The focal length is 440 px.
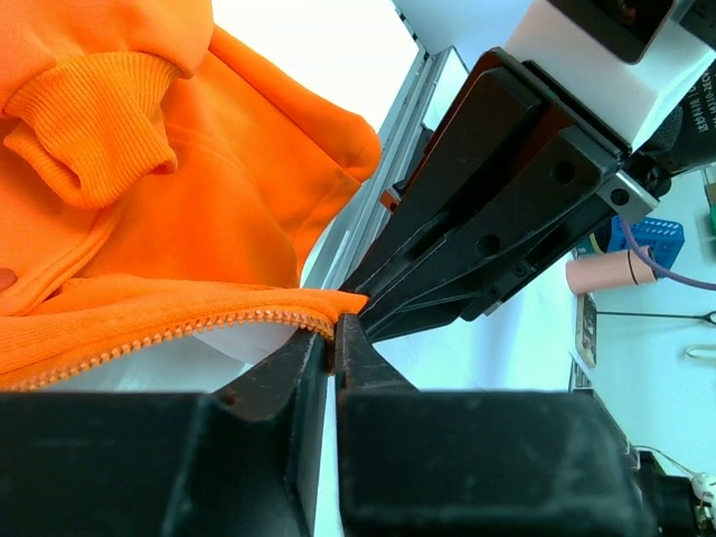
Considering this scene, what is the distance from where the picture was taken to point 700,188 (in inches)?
100.02

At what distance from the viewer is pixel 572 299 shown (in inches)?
32.40

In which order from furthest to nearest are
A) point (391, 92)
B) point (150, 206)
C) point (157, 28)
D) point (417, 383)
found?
point (391, 92) > point (417, 383) > point (150, 206) > point (157, 28)

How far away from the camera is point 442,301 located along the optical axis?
186 millimetres

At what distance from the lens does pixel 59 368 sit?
0.357 feet

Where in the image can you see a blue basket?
(648, 237)

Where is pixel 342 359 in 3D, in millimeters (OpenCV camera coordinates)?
(-2, 20, 100)

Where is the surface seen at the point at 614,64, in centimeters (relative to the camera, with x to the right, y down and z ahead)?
(8.2, -6.5, 13.5)

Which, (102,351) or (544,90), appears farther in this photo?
(544,90)

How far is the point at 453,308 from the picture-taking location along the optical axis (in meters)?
0.204

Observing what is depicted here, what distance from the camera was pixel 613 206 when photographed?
0.495ft

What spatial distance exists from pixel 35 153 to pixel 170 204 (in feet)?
0.249

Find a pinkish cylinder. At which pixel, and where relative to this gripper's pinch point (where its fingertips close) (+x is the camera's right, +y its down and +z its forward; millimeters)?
(593,272), offset (450, -18, 646)

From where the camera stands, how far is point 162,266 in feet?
0.746

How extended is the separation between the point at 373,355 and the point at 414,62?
55.0cm

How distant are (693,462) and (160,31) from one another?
2.342 meters

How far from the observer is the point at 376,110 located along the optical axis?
0.458 metres

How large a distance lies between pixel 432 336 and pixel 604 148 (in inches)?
12.88

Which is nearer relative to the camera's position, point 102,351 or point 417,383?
point 102,351
